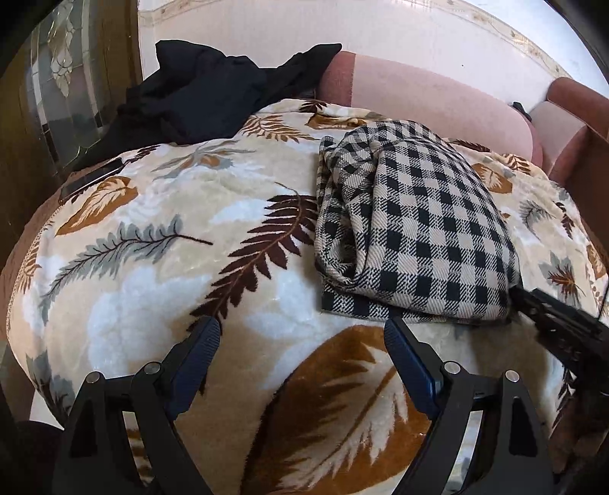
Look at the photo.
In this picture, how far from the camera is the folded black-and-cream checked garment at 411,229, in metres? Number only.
0.157
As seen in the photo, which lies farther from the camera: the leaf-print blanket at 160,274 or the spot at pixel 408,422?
leaf-print blanket at 160,274
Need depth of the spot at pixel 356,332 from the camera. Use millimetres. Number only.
156
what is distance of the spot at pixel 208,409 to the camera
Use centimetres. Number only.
11.4
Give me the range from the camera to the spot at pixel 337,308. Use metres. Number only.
0.159
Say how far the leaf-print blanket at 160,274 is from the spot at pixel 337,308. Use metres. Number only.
0.148
